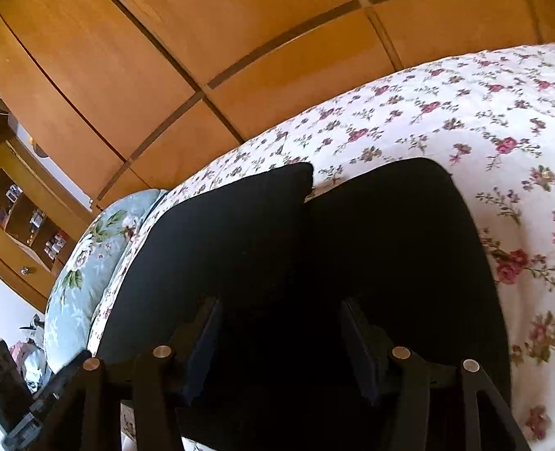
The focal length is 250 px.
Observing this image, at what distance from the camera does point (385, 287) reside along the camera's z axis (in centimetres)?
13.4

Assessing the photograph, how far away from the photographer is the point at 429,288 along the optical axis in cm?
11.9

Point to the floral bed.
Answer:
(506,122)

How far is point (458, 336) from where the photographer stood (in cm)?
9.4

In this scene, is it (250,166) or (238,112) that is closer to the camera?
(250,166)

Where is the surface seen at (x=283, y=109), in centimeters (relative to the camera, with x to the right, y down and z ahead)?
(1.3, -24.6, 49.4)

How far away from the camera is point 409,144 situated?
0.226m

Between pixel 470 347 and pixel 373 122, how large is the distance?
283 millimetres

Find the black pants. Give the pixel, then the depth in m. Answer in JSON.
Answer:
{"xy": [363, 245], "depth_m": 0.159}

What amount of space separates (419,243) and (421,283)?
2.8cm

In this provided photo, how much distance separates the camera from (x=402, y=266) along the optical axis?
13.6 cm

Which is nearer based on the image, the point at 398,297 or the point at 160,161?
the point at 398,297

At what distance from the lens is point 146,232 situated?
551mm

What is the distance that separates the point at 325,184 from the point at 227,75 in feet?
1.174

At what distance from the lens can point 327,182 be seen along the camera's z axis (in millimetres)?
270

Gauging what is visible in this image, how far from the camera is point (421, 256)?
0.133m

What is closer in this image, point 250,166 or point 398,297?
point 398,297

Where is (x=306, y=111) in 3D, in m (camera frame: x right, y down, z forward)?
(0.056, -0.222, 0.450)

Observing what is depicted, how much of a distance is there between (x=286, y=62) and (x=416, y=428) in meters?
0.520
